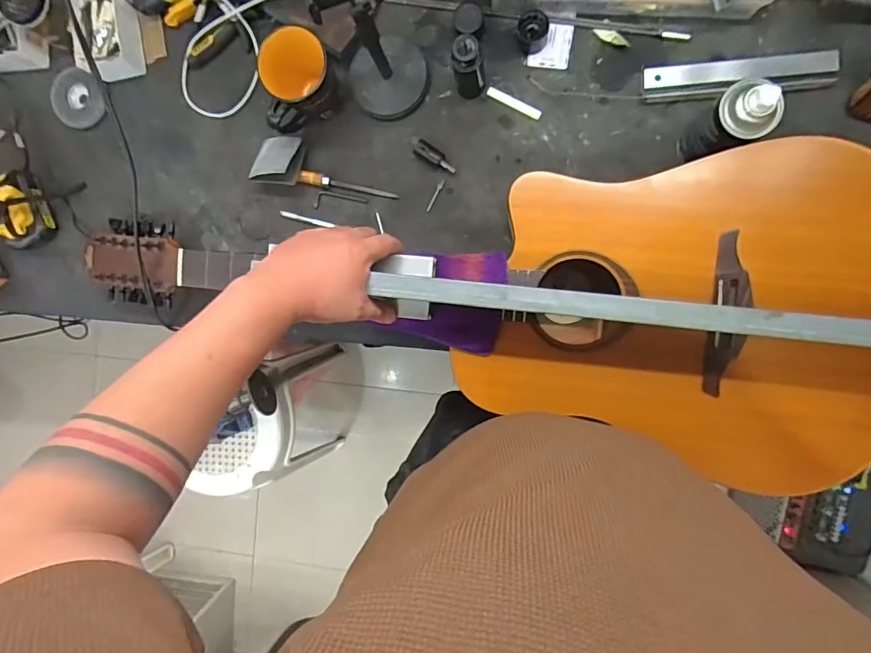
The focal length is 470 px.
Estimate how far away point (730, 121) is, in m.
0.516
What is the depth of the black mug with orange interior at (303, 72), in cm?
62.0
